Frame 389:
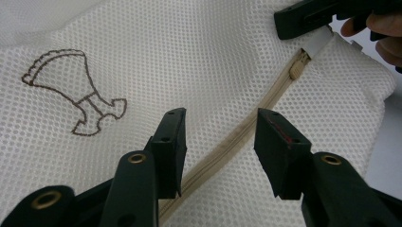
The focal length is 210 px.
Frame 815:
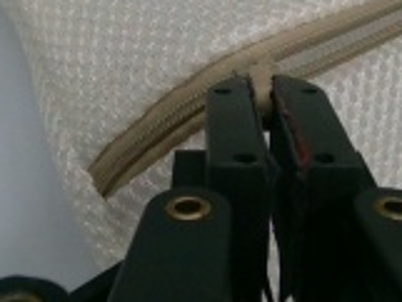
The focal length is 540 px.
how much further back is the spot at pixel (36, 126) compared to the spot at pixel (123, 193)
The spot at pixel (36, 126) is farther by 6.0 centimetres.
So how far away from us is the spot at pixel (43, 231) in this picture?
Somewhere near 17.3 centimetres.
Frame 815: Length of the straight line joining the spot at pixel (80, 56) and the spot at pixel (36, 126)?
~5.2 centimetres
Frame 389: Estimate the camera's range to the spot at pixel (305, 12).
The spot at pixel (305, 12) sits about 17.1 centimetres away.
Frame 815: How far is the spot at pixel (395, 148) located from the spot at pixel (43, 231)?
It's about 11.1 centimetres.
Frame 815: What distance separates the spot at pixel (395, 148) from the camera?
Estimated at 16.2 centimetres.
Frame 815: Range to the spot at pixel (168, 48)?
The spot at pixel (168, 48) sits about 14.4 centimetres away.
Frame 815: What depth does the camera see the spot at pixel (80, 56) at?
That's 14.7 centimetres.
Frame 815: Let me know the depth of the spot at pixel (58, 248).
Depth: 17.1 centimetres.
